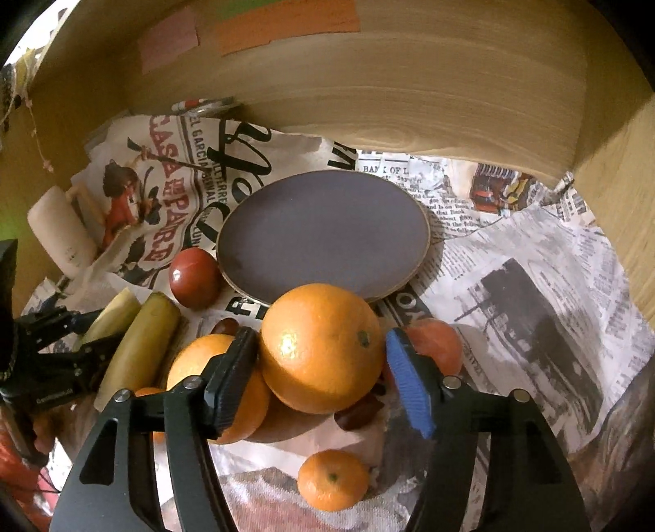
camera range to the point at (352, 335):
103 mm
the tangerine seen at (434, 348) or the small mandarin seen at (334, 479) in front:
The small mandarin
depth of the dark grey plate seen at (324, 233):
236 mm
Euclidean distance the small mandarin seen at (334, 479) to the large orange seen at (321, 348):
62 mm
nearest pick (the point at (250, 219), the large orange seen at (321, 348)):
The large orange seen at (321, 348)
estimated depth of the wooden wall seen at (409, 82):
229 mm
